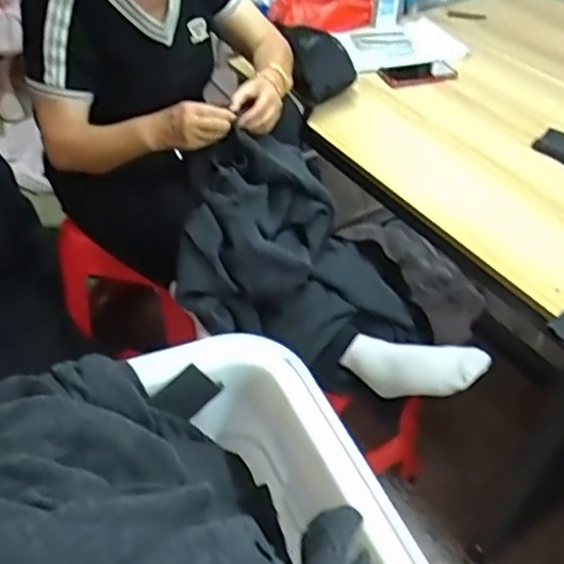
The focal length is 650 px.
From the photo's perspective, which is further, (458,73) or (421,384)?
(458,73)

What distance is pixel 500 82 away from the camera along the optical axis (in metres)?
1.47

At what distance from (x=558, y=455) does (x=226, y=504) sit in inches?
37.67

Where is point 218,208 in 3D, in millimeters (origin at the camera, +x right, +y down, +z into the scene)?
(-106, -124, 1084)

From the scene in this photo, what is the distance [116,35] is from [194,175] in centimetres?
28.8

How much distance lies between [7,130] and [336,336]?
198.8 centimetres

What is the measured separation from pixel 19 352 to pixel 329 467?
1025 millimetres

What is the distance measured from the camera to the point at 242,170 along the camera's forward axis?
1104 millimetres

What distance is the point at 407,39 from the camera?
1614mm

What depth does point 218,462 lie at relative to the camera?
2.749ft

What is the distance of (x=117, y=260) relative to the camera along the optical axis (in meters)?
1.39

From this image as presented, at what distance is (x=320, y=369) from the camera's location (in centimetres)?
115.8

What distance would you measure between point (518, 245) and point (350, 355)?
0.34m

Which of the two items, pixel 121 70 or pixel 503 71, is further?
pixel 503 71

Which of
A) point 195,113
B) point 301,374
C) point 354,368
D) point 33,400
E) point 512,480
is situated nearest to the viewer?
point 33,400

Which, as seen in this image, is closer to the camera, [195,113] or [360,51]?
[195,113]

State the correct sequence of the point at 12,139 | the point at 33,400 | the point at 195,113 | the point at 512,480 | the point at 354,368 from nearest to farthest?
the point at 33,400 < the point at 195,113 < the point at 354,368 < the point at 512,480 < the point at 12,139

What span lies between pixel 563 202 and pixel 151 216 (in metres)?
0.78

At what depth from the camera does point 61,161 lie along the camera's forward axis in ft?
3.76

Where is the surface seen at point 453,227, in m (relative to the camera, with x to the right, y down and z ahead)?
(0.279, -0.089, 1.053)

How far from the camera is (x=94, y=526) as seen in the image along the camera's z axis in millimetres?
557

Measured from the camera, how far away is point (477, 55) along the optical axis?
1.55m

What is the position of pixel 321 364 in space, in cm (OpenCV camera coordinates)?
(7.1, 14.8, 115.6)
